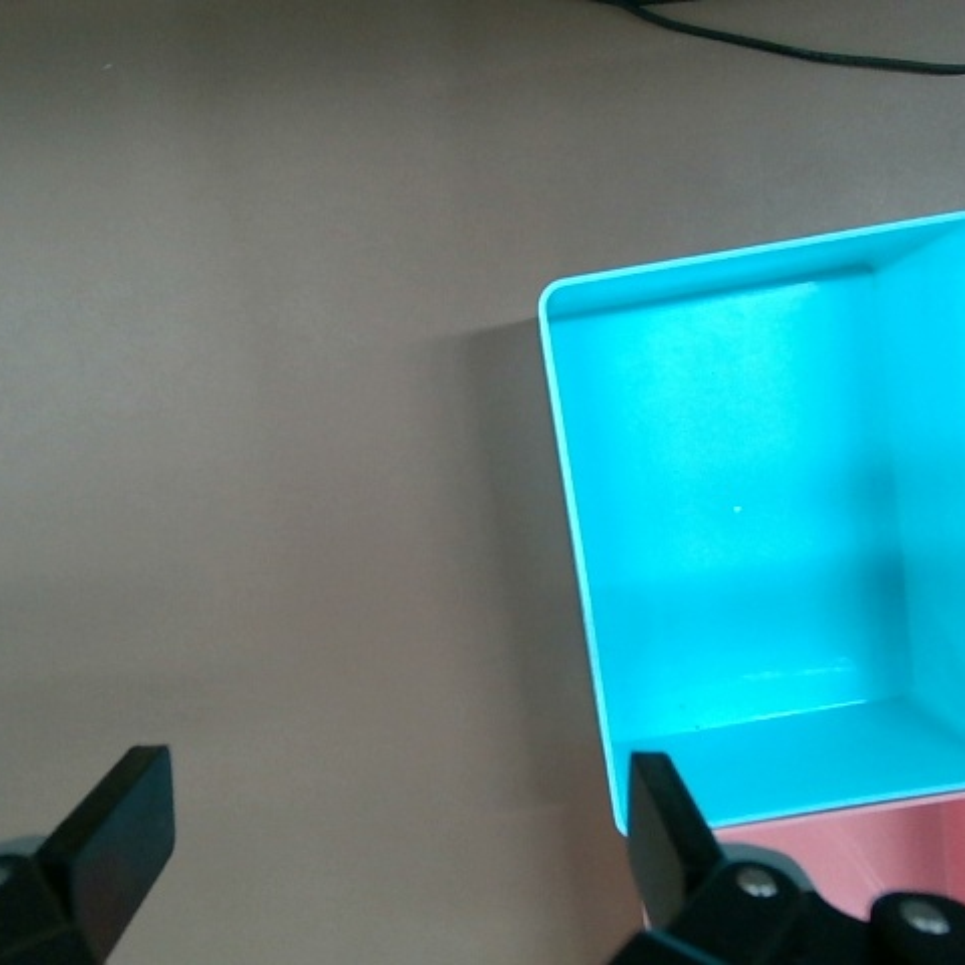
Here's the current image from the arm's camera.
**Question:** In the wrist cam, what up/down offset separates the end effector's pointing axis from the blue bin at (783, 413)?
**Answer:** Up by 6.7 cm

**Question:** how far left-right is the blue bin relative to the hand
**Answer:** Right by 22.9 cm

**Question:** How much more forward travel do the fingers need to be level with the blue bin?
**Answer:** 35.9 cm

